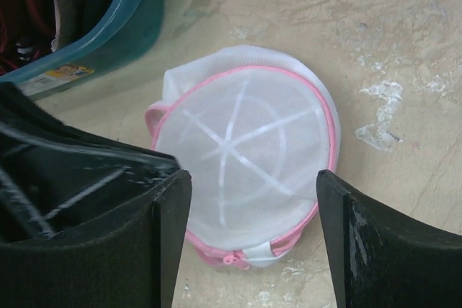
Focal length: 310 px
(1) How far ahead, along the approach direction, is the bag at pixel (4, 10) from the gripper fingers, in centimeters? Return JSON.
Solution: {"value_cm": 23.4}
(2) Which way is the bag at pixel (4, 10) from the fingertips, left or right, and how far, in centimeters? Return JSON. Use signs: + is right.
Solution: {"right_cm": -26.6}
